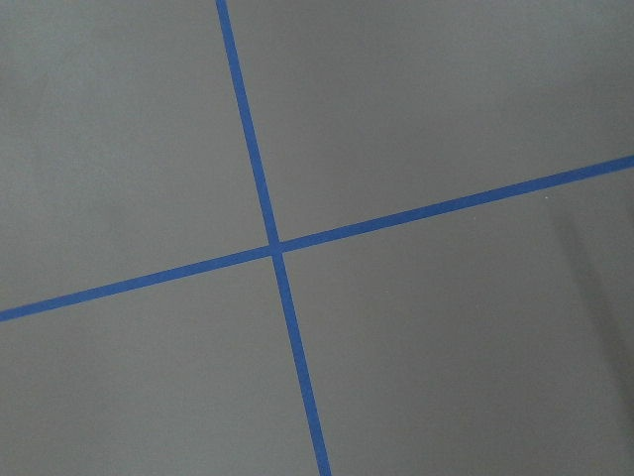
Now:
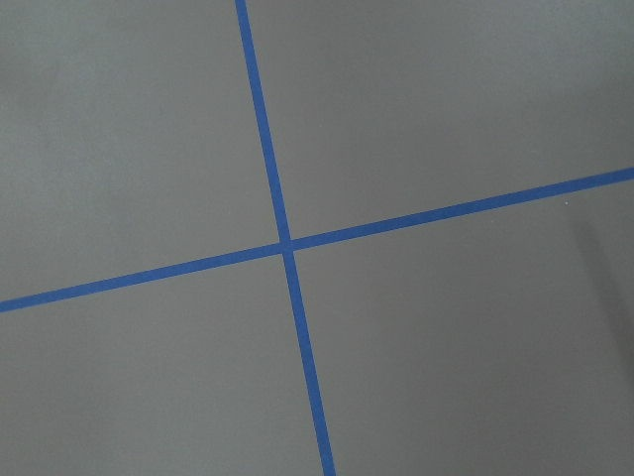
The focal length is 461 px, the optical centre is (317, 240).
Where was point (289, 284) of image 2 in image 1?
[279, 285]
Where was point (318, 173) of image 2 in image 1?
[304, 175]
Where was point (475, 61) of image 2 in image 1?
[455, 61]
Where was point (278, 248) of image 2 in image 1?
[268, 250]
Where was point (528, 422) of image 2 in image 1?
[513, 412]
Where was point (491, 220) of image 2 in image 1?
[474, 217]
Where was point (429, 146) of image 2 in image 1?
[411, 146]
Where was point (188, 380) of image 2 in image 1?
[185, 381]
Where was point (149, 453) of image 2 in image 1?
[150, 452]
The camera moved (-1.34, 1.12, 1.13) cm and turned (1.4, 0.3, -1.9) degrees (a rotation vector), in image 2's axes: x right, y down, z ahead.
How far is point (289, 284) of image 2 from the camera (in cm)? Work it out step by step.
Match in image 1: (279, 285)
Lens distortion: small
Without the rotation = (279, 285) rotated by (-1.4, -0.3, 1.9) degrees = (275, 295)
Shift in x = 275 − 289 = -14 px
Pixels from centre = 275 − 317 = -42 px
Depth = (focal length × move right − pixels from centre × move ahead) ÷ shift = (461 × (-1.34) − (-42) × 1.13) ÷ (-14) = (-617.74 − (-47.46)) ÷ (-14) = -570.28 ÷ (-14) = 40.7 cm
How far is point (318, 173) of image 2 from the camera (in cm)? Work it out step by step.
Match in image 1: (304, 175)
Lens distortion: small
Without the rotation = (304, 175) rotated by (-1.4, -0.3, 1.9) degrees = (304, 186)
Shift in x = 304 − 318 = -14 px
Pixels from centre = 304 − 317 = -13 px
Depth = (focal length × move right − pixels from centre × move ahead) ÷ shift = (461 × (-1.34) − (-13) × 1.13) ÷ (-14) = (-617.74 − (-14.69)) ÷ (-14) = -603.05 ÷ (-14) = 43.1 cm
